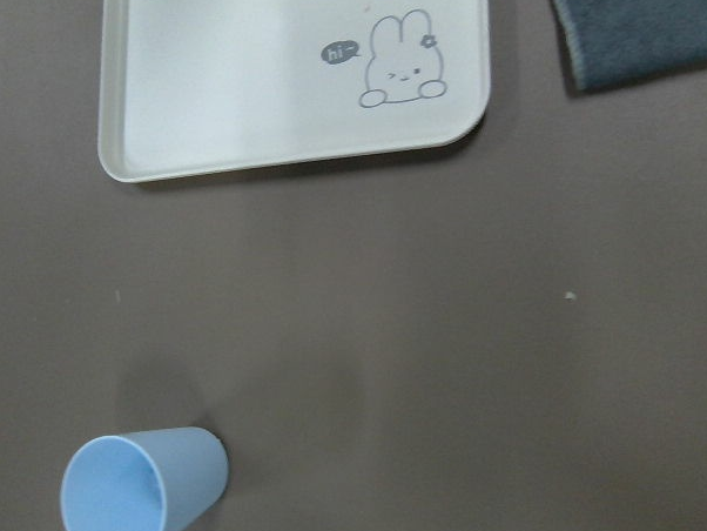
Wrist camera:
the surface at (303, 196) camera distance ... 38.4 cm.
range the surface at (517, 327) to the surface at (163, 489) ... 22.4 cm.
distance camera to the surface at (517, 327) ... 32.8 cm.
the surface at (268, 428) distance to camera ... 37.8 cm.
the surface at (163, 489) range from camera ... 30.4 cm.
